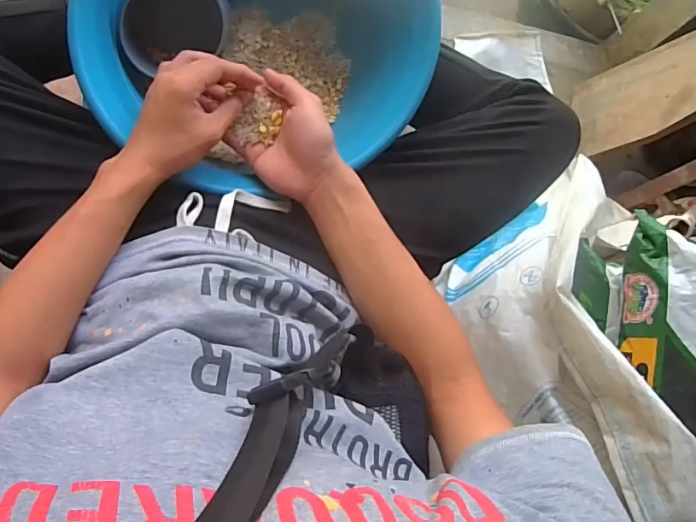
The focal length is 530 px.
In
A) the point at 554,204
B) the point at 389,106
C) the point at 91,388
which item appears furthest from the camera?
the point at 554,204

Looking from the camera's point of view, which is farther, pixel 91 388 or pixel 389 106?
pixel 389 106

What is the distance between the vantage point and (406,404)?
0.449 m

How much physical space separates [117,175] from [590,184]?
888 millimetres

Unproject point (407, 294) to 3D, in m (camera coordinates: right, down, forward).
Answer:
(0.054, 0.030, 0.470)

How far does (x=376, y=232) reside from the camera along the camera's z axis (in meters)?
0.480

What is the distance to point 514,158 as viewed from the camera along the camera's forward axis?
22.66 inches

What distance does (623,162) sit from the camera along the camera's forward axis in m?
1.325

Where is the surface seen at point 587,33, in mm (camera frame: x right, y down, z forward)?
(763, -681, 1406)

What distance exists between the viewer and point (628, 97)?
1125 mm

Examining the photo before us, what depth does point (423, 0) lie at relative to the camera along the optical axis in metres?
0.494

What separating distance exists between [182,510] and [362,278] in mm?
290

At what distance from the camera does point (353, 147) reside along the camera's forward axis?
0.538 metres

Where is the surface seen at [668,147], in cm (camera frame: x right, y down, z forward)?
(102.3, -31.9, 140.9)

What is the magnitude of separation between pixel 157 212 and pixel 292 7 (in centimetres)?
32.1

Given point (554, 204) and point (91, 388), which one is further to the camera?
point (554, 204)

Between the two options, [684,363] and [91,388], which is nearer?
[91,388]

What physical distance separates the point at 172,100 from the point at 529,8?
1507 millimetres

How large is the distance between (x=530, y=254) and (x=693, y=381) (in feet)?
1.269

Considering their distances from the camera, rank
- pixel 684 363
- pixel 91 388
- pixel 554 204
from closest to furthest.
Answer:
pixel 91 388 → pixel 684 363 → pixel 554 204

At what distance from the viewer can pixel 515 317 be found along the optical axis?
83.4 cm

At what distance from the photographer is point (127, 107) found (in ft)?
1.577

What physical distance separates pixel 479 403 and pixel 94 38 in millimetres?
509
